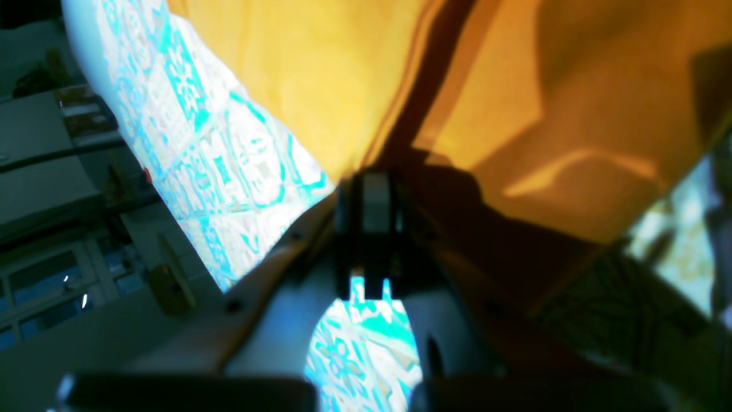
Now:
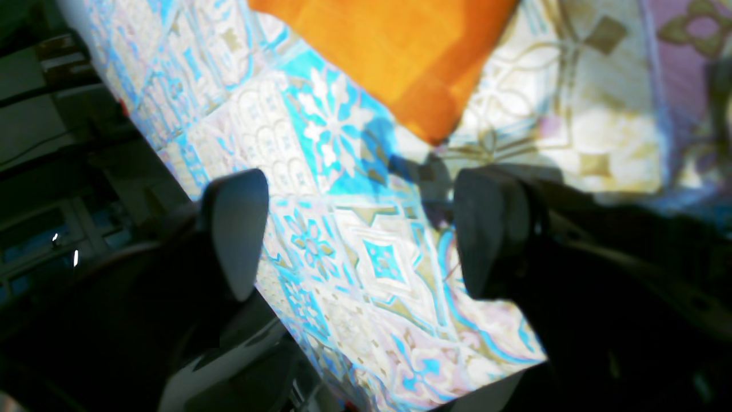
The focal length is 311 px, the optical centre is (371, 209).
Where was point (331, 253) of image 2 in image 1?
[361, 375]
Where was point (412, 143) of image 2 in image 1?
hidden
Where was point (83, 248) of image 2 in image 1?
[93, 291]
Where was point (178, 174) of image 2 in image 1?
[197, 245]
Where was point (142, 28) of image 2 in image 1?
[174, 125]
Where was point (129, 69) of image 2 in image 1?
[157, 149]
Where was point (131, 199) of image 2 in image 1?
[145, 243]
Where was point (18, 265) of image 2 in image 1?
[28, 308]
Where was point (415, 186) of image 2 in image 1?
hidden
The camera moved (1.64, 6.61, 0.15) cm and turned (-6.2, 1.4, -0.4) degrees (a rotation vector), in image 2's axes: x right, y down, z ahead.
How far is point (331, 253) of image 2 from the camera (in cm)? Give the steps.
In image 1: (361, 375)
Lens distortion: small
With the camera's turn undone = (361, 375) rotated by (6.2, -1.4, 0.4) degrees = (353, 334)
Parallax in y = 334 - 253 = 81 px
Pixels from centre = 334 - 209 = 125 px
Depth = (focal length · move down - pixels from centre · move ahead) / parallax = (311 · 6.61 - 125 · 0.15) / 81 = (2055.71 - 18.75) / 81 = 2036.96 / 81 = 25.1 cm
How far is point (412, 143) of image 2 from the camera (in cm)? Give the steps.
In image 1: hidden, so can't triangulate
Estimated depth ≈ 14.2 cm
